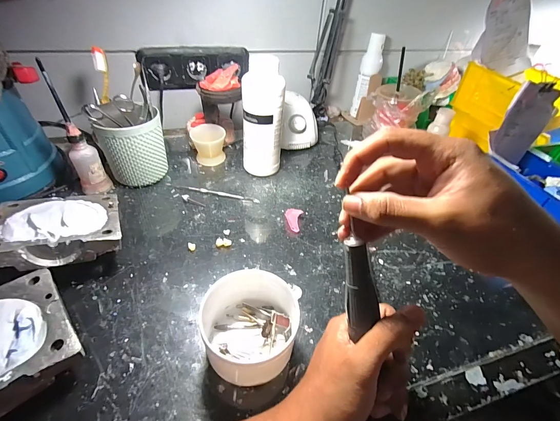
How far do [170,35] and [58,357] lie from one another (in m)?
0.62

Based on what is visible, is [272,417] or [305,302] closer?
[272,417]

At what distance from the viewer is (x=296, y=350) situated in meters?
0.31

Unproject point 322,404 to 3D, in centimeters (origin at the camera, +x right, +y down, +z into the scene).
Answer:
(3.1, 14.1, 21.2)

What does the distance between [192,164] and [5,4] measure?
0.34 metres

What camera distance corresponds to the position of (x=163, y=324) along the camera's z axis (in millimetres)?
318

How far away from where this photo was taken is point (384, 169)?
0.699ft

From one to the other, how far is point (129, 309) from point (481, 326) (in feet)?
1.33

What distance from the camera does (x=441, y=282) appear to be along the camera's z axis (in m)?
0.38

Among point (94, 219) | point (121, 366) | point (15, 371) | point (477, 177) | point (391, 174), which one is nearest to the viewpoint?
point (477, 177)

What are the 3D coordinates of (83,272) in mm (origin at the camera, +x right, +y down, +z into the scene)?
(-241, 76, 356)

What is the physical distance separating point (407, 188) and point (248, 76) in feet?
1.05

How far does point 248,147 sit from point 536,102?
0.45 metres

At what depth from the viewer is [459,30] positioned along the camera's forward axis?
3.400ft

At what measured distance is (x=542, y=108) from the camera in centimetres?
44.7

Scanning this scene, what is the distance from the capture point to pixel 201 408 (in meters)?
0.26

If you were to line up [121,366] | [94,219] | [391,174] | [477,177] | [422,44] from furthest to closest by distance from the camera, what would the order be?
[422,44] → [94,219] → [121,366] → [391,174] → [477,177]

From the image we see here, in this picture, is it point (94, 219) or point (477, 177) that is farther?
point (94, 219)

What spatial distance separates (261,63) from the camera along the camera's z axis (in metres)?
0.43

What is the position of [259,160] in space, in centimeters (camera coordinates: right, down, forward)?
(-3.6, -8.8, 51.1)

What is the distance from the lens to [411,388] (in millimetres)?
289

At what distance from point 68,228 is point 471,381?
46.6 cm
